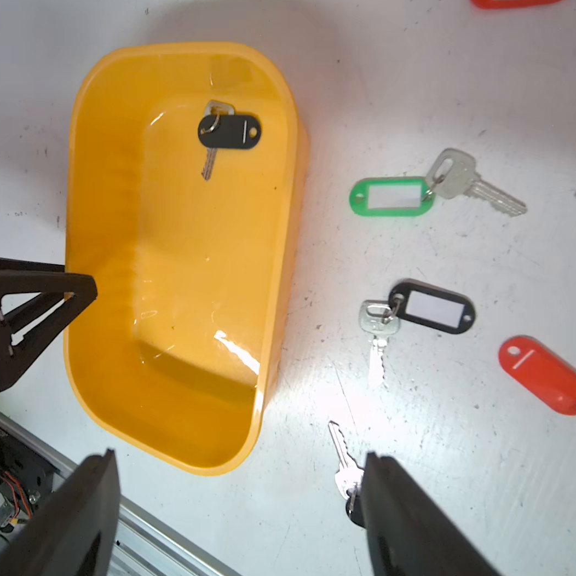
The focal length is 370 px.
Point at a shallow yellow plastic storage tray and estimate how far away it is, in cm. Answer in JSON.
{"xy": [185, 247], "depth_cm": 30.1}
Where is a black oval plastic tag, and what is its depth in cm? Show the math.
Pixel: (422, 304)
Opposite edges: (426, 326), (438, 288)
Size in pixels = √((438 − 426)² + (326 − 288)²) = 40 px
True size ≈ 2.3 cm
Distance = focal length × true size ÷ size in pixels = 370 × 2.3 ÷ 40 = 21.3 cm
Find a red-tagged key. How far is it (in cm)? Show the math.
Pixel: (532, 363)
Opposite edges: (533, 393), (560, 359)
Size in pixels = √((560 − 533)² + (393 − 359)²) = 43 px
True size ≈ 2.3 cm
Distance = focal length × true size ÷ size in pixels = 370 × 2.3 ÷ 43 = 19.8 cm
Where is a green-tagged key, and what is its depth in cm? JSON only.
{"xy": [382, 197], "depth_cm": 23.4}
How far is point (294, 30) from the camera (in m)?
0.247
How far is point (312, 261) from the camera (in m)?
0.260
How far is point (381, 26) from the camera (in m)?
0.224
